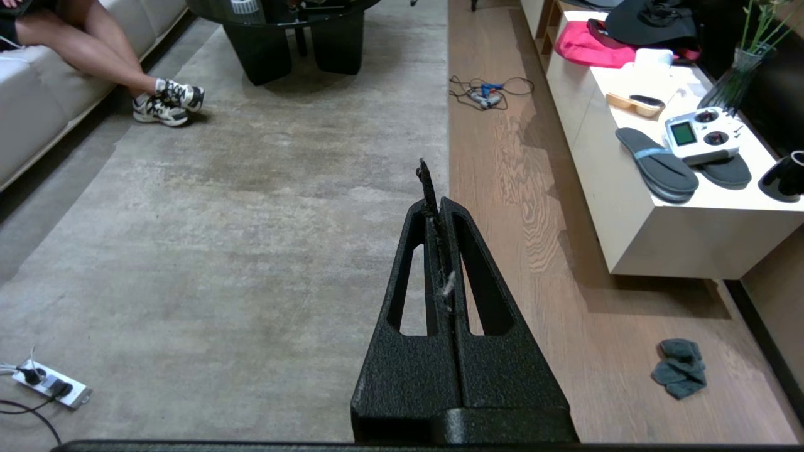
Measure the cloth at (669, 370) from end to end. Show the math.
Actual size ≈ 13.6 cm
Edge pixels: (652, 377), (701, 359)
Size in the image = √((701 − 652)² + (377 − 359)²) = 52 px
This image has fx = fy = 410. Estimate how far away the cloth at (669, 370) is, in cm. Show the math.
Depth = focal length × actual size / size in the image = 410 × 13.6 / 52 = 107.2 cm
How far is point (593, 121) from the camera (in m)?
1.354
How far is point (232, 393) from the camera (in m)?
1.085
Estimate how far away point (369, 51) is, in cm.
229.1
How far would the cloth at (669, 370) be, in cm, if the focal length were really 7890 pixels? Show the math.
Depth = focal length × actual size / size in the image = 7890 × 13.6 / 52 = 2063.5 cm
